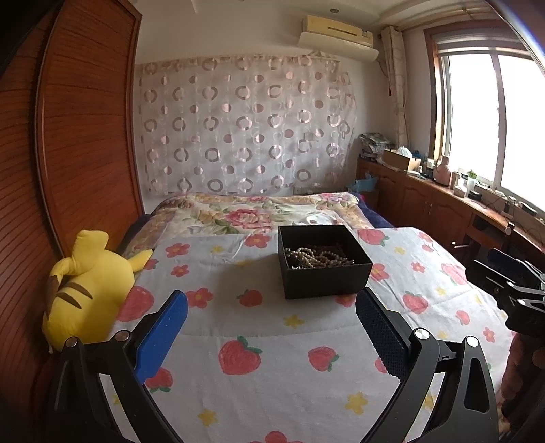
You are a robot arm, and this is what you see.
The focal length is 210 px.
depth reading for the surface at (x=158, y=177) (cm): 193.1
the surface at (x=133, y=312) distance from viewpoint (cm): 24.8
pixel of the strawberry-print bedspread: (x=266, y=341)
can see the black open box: true
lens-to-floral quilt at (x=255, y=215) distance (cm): 123.9
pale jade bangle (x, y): not in this picture
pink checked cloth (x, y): no pink checked cloth visible
